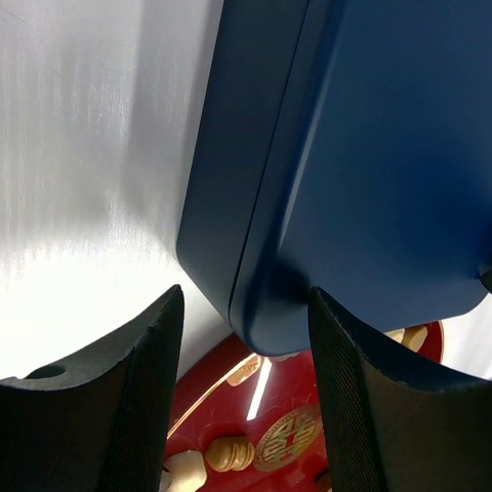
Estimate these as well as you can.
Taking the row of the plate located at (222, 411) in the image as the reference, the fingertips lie above it.
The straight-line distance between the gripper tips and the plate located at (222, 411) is 13.6cm.
